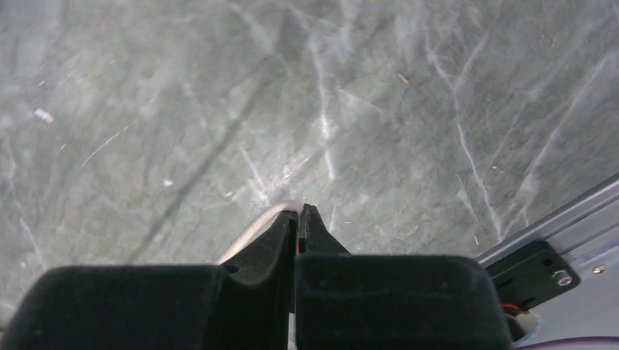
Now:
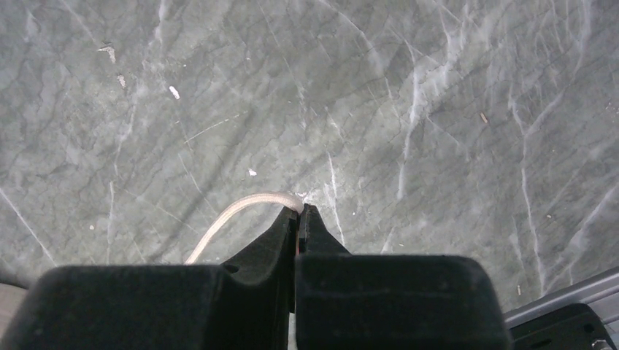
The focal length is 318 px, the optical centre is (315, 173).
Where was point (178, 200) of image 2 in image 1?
[101, 223]
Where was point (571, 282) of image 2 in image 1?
[527, 223]
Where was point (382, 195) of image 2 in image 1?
[312, 179]
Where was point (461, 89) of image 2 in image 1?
[370, 50]
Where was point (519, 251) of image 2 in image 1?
[470, 206]
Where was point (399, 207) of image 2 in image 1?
[335, 187]
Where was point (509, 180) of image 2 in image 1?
[445, 139]
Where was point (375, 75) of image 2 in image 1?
[266, 53]
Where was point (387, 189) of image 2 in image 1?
[317, 172]
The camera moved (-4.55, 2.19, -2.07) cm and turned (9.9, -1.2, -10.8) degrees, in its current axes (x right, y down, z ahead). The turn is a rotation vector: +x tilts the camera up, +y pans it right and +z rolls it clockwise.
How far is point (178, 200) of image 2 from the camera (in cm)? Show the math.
Match in image 1: (101, 223)
Lens distortion: small
Corrected for the turn = (101, 223) rotated by (-9.9, 1.2, 10.8) degrees = (93, 238)
Parallax in x = 93 - 178 = -85 px
Pixels from centre = 93 - 315 = -222 px
Depth = (focal length × move right - pixels from centre × move ahead) / parallax = (318 × (-4.55) - (-222) × (-2.07)) / (-85) = (-1446.9 - 459.54) / (-85) = -1906.44 / (-85) = 22.4 cm
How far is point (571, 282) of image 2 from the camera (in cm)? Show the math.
Match in image 1: (527, 223)
Lens distortion: small
Corrected for the turn = (527, 223) rotated by (-9.9, 1.2, 10.8) degrees = (529, 326)
Parallax in y = 326 - 282 = 44 px
Pixels from centre = 326 - 173 = 153 px
Depth = (focal length × move down - pixels from centre × move ahead) / parallax = (318 × 2.19 - 153 × (-2.07)) / 44 = (696.42 - (-316.71)) / 44 = 1013.13 / 44 = 23.0 cm
